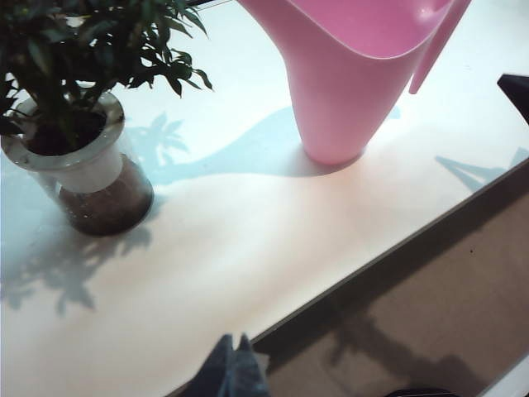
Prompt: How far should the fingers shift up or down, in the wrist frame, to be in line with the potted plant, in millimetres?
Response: up 39

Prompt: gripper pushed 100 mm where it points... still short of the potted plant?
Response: yes

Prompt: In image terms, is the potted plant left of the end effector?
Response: yes

